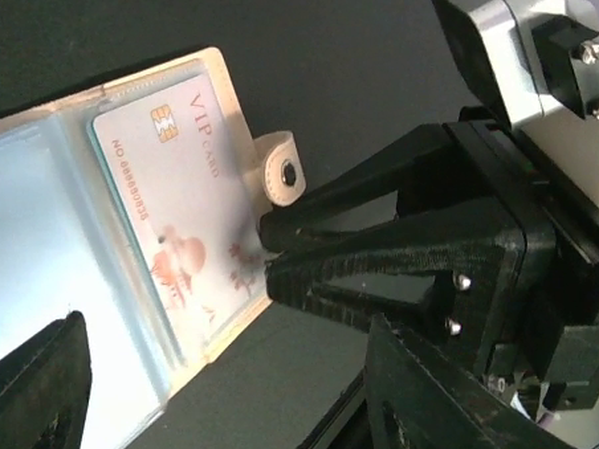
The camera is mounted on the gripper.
Before I go further, how long is the white credit card at <166, 147>? Estimated 8.5 centimeters.
I'd like the distance from the camera to the white credit card at <166, 147>. I'd estimate 17.6 centimeters.
